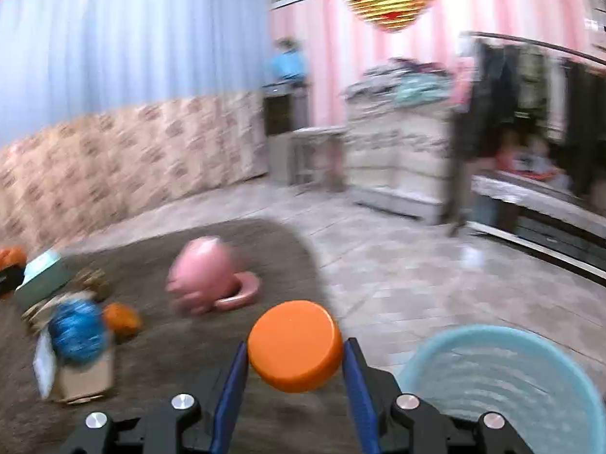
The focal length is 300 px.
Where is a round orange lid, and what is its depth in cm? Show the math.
Position in the image: (293, 344)
Edge pixels: (263, 379), (328, 314)
Apparent span = √((328 − 263)² + (379 − 314)²) = 92 px
Real span ≈ 3.7 cm
Distance from the camera = focal length × real span ÷ apparent span = 300 × 3.7 ÷ 92 = 12.1 cm
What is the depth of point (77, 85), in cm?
149.5
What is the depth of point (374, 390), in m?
0.083
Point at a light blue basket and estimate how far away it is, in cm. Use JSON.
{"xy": [471, 370], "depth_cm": 31.7}
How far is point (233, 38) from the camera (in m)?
2.213
